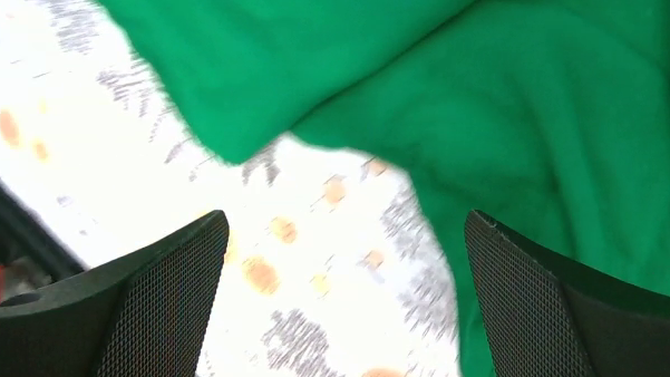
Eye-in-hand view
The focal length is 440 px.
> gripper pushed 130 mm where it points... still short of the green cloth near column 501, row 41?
no
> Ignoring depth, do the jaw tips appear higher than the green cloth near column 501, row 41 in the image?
no
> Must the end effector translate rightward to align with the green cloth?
yes
